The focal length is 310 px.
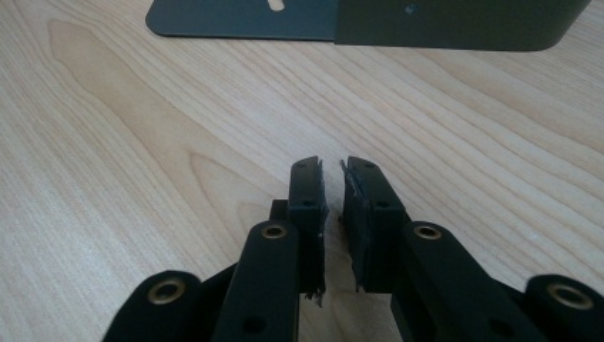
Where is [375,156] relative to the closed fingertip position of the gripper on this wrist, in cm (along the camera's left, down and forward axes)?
(-2.1, -1.2, 1.2)

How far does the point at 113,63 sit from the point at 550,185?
0.655 ft

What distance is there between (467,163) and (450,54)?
0.063 m

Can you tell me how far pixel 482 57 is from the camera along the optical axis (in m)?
0.151

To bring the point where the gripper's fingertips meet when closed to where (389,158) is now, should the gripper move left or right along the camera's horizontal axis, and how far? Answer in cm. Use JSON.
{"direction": "right", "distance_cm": 2.6}

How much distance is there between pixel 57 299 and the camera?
0.325ft

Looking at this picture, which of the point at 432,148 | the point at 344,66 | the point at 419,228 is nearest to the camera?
the point at 419,228

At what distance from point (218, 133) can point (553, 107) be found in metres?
0.146

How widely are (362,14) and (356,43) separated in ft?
0.051

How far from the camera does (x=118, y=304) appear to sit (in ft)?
0.321

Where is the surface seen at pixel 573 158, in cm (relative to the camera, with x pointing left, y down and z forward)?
(-10.8, -0.5, 12.2)

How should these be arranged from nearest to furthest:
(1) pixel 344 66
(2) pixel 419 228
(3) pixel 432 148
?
(2) pixel 419 228, (3) pixel 432 148, (1) pixel 344 66

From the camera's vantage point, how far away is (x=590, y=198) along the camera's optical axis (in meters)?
0.114

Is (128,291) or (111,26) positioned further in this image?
(111,26)

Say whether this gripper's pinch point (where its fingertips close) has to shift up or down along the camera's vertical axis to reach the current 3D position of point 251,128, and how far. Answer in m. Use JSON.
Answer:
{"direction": "up", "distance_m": 0.024}

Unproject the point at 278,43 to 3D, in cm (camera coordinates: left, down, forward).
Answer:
(1.2, -6.5, 15.8)

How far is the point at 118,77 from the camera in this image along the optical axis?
147 millimetres

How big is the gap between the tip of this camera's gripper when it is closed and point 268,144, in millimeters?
32

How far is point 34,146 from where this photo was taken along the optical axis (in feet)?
0.421

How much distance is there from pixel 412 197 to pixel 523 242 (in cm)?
3.9

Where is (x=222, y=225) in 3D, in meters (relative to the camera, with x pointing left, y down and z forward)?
(0.028, 0.020, 0.110)

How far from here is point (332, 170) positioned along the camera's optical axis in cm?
12.1

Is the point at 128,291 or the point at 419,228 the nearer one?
the point at 419,228

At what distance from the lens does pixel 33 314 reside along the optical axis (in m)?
0.097

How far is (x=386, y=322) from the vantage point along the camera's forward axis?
0.310ft

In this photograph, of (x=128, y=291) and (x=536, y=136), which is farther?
(x=536, y=136)
